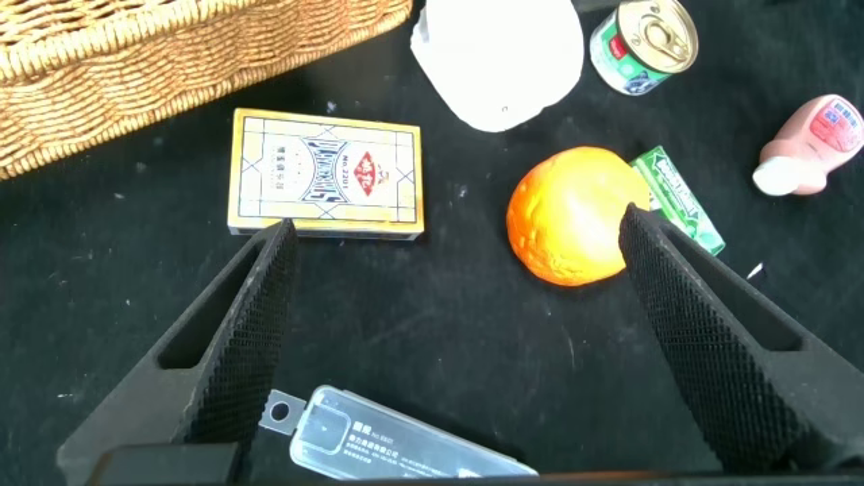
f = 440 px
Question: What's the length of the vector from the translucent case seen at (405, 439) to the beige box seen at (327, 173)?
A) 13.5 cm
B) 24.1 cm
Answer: A

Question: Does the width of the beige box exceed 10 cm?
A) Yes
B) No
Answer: B

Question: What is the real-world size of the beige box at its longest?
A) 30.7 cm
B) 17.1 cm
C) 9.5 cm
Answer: C

